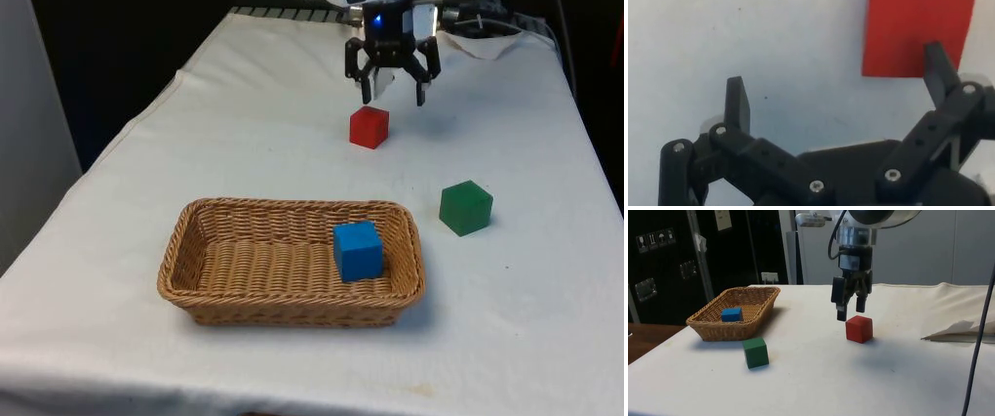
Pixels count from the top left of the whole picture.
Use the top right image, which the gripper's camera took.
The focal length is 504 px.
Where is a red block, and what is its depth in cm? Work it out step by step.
Pixel: (915, 12)
Opposite edges: (867, 13), (972, 15)
Span in the image = √((972 − 867)² + (15 − 13)²) = 105 px
Actual span ≈ 4.8 cm
Distance from the camera = focal length × actual span ÷ span in the image = 504 × 4.8 ÷ 105 = 23.0 cm
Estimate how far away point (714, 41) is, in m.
0.332
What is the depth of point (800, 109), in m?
0.355
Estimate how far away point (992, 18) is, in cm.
29.2
